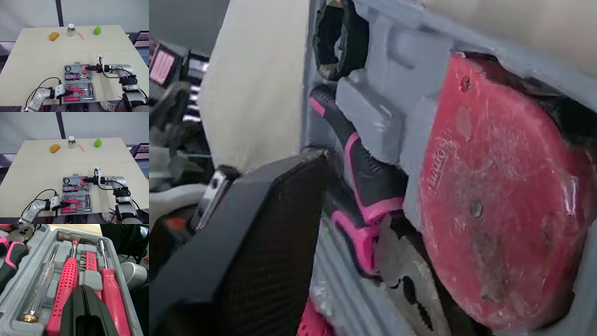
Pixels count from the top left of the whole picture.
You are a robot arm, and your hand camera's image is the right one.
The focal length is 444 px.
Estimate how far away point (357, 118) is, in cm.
19.0
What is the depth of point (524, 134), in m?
0.093
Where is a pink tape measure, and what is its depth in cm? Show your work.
Pixel: (503, 188)
Edge pixels: (477, 320), (532, 98)
Apparent span = √((532 − 477)² + (320 − 98)²) = 229 px
Physical span ≈ 5.4 cm
Depth = focal length × physical span / apparent span = 444 × 5.4 / 229 = 10.5 cm
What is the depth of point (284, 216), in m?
0.074
